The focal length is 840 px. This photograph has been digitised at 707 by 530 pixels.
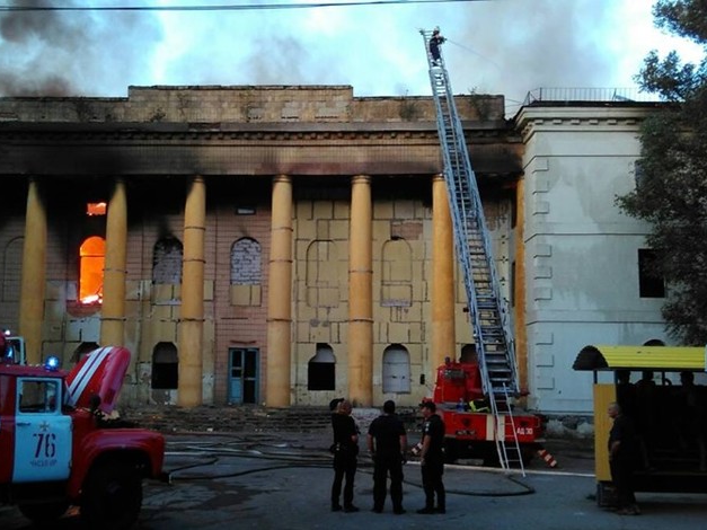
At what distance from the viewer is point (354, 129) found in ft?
104

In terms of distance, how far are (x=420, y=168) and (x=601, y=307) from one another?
8.25 m

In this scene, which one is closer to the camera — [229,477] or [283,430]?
[229,477]

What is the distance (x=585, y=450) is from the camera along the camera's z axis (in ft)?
83.7

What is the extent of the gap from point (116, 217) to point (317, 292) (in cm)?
858

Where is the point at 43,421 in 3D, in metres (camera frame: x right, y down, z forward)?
(-4.08, 2.06, 10.81)

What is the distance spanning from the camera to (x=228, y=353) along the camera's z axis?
3398 centimetres

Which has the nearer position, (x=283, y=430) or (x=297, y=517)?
(x=297, y=517)

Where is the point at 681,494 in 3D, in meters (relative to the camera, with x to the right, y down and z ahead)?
(5.65, 3.96, 14.94)

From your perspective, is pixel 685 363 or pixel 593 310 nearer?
pixel 685 363

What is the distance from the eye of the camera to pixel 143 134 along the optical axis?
31523 mm

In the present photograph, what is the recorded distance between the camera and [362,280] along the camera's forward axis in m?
31.5

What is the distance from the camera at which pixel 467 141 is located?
104 ft

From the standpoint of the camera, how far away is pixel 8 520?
41.0ft

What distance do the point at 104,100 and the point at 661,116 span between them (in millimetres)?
20600

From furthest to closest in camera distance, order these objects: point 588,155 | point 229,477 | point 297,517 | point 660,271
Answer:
1. point 588,155
2. point 660,271
3. point 229,477
4. point 297,517

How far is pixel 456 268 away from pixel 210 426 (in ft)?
36.9

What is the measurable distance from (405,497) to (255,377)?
1986 cm

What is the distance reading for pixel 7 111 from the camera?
3287cm

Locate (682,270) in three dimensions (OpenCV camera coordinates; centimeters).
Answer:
(920, 14, 2423)

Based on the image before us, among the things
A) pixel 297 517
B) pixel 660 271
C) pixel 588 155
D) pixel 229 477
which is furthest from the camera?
pixel 588 155

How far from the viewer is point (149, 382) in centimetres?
3348

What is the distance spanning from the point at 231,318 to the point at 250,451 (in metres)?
12.7
